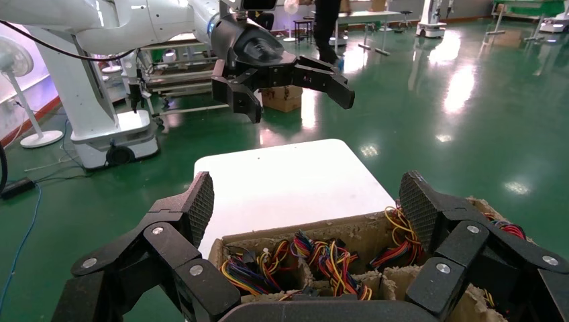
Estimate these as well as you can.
1. Find a white tabletop and give the pixel.
(288, 182)
